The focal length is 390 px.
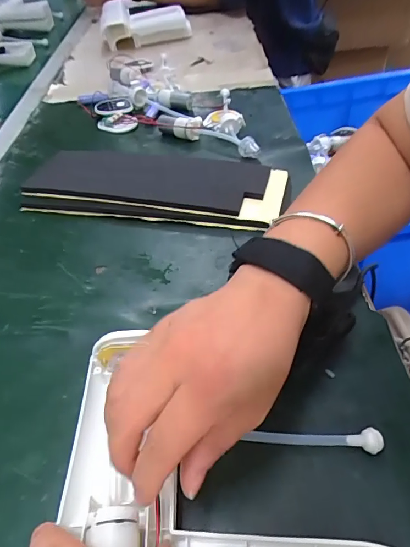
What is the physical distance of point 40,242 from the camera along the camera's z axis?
0.407 meters

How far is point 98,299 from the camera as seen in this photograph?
34.6cm

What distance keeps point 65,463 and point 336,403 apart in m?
0.186

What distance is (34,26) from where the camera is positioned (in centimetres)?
94.3

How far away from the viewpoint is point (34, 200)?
1.458 ft

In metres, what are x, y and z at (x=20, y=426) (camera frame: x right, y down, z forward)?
(-0.129, 0.107, 0.271)

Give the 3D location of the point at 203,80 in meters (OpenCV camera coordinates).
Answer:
(-0.003, -0.355, 0.713)

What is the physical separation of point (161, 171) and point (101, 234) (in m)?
0.109

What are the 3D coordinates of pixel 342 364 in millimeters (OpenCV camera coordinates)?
(102, 67, 288)

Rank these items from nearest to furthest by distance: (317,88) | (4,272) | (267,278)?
(267,278) → (4,272) → (317,88)

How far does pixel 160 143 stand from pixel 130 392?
427 mm

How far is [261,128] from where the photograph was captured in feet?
1.817

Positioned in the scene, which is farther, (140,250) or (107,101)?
(107,101)

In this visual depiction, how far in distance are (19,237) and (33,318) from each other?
5.10 inches

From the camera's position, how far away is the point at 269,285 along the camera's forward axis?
0.215 metres

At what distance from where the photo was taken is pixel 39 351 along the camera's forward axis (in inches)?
12.07

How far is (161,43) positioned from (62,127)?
377 millimetres

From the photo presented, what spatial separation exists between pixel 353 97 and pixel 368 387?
67.9 cm

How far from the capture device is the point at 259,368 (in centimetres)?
18.2

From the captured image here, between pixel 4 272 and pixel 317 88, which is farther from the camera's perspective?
pixel 317 88

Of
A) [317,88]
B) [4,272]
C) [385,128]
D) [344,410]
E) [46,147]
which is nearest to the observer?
[344,410]

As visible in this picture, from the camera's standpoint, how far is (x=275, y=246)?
23.0 cm

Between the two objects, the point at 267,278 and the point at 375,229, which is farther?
the point at 375,229
